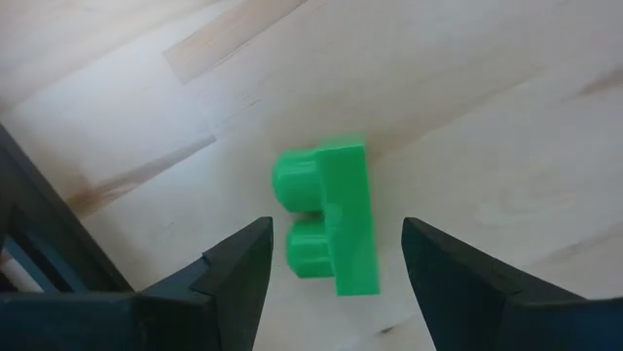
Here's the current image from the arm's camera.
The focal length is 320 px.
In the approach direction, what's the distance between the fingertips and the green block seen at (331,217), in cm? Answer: around 1.6 cm
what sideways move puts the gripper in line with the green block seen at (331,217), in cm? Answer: left by 0.3 cm
